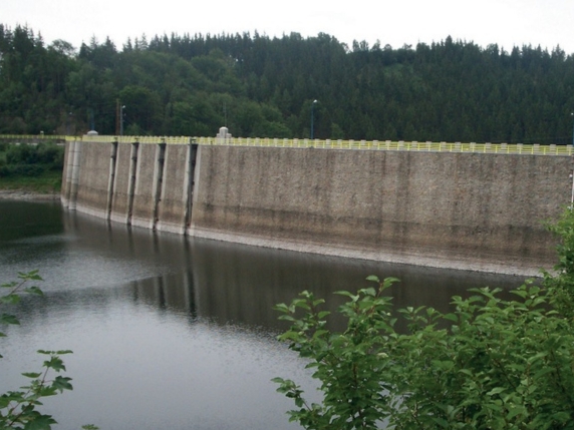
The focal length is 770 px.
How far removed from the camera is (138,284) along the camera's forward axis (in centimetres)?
3779

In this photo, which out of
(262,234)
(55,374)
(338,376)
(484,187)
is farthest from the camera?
(262,234)

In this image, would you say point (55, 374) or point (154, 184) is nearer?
point (55, 374)

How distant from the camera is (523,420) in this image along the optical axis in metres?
7.77

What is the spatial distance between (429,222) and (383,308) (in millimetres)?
32004

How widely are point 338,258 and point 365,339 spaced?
1361 inches

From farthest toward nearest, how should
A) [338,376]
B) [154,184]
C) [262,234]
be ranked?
[154,184]
[262,234]
[338,376]

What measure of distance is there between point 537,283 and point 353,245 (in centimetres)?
1201

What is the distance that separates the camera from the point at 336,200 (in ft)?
151

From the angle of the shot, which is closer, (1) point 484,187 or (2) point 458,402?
(2) point 458,402

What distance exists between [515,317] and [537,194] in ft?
95.3

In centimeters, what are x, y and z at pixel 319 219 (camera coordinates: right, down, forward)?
(199, 24, 4668)

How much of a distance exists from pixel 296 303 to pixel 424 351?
6.11 feet

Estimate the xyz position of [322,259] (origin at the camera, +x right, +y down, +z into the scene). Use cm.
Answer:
(203, 251, 4357)

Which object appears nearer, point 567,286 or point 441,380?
point 441,380

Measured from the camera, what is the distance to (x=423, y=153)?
42495 mm

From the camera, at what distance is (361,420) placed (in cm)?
873

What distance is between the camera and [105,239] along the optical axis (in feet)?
178

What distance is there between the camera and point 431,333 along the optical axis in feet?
31.1

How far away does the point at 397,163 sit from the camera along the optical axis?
43.7m

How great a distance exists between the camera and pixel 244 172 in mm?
52374

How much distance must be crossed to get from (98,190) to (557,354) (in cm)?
6666

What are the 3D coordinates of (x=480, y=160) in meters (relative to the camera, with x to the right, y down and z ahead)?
(10.16, -2.85, 40.20)
